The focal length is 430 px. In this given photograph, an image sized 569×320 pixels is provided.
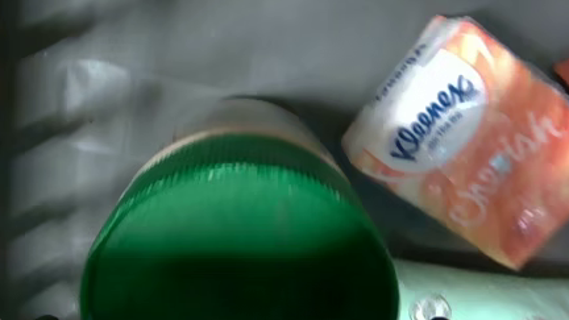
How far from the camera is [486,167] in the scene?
0.140 metres

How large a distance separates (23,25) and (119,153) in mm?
53

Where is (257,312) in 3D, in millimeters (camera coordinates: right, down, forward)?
(-5, 30, 83)

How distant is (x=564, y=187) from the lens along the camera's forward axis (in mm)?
142

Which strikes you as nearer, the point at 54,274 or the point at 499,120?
the point at 499,120

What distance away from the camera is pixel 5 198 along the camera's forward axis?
14.6 centimetres

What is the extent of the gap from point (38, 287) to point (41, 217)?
0.032 m

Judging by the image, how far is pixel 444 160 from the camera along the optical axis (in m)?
0.137

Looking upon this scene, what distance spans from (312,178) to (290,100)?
3.28 inches

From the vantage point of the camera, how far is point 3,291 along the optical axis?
0.152m

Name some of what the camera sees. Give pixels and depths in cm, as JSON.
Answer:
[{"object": "green lid", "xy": [239, 282], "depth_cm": 8.1}, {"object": "soft orange tissue pack", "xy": [486, 137], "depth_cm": 13.7}]

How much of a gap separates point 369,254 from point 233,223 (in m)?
0.026

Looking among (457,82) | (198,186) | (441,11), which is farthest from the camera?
(441,11)

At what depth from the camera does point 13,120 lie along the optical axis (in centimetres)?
14.0

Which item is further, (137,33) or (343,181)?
(137,33)

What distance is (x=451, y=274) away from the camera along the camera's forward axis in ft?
0.551

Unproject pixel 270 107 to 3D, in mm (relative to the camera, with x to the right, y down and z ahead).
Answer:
(-5, -18, 149)

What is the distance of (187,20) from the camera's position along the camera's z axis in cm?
14.6
